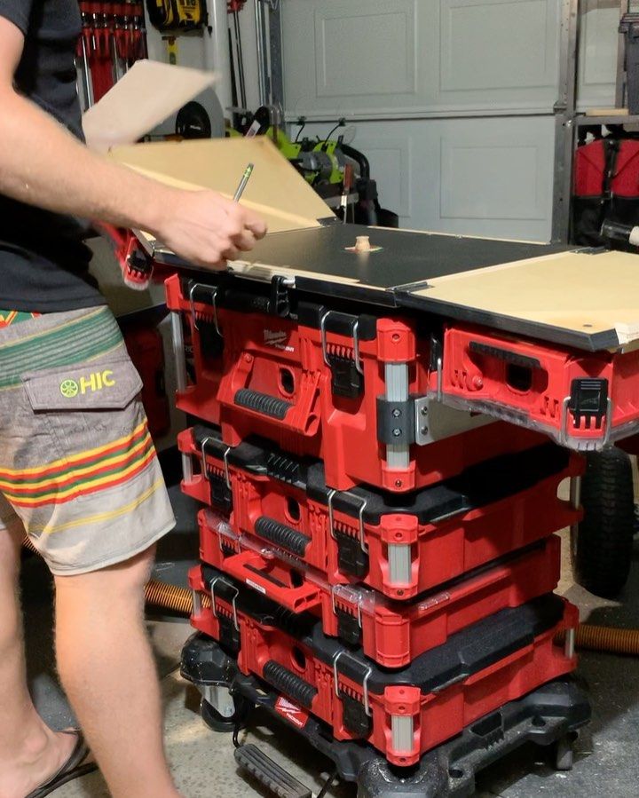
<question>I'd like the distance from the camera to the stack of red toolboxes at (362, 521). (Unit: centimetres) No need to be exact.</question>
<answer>About 220 cm.</answer>
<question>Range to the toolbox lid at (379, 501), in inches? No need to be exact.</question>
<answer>About 87 in.</answer>
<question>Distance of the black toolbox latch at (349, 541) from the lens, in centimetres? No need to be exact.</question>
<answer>Close to 224 cm.</answer>
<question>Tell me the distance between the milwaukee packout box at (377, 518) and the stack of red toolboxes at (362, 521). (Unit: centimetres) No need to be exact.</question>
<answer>3 cm or so.</answer>
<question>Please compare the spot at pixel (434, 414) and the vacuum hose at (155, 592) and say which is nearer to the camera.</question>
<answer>The spot at pixel (434, 414) is closer to the camera.</answer>
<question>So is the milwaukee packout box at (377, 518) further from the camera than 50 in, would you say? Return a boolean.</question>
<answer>True</answer>
